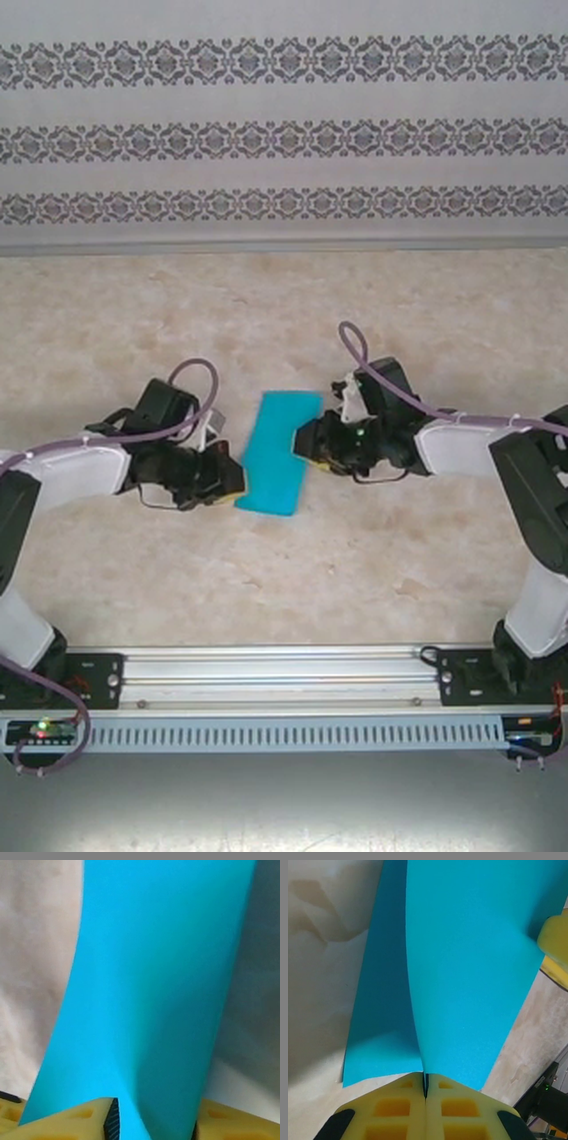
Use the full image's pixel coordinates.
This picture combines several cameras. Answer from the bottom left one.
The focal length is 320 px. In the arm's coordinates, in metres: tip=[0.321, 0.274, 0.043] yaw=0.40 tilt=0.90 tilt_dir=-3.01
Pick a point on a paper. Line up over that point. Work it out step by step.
Paper: pixel (157, 955)
Spot straight below the gripper: (221, 1077)
Error right in the image ≈ -0.021 m
Error up in the image ≈ 0.042 m
Image right, in the arm's axes = (cos(yaw), sin(yaw)) = (cos(0.40), sin(0.40)) = (0.921, 0.389)
Image up, in the arm's axes = (-sin(yaw), cos(yaw)) = (-0.389, 0.921)
Move = error right · image right + error up · image up = -0.021 · (0.921, 0.389) + 0.042 · (-0.389, 0.921) = (-0.036, 0.031) m
Goal = tip + move = (0.321, 0.274) + (-0.036, 0.031) = (0.285, 0.305) m
Distance to move = √((-0.036)² + 0.031²) = 0.048 m
Lined up before moving (within 0.02 m)? 0.048 ≥ 0.02, so no
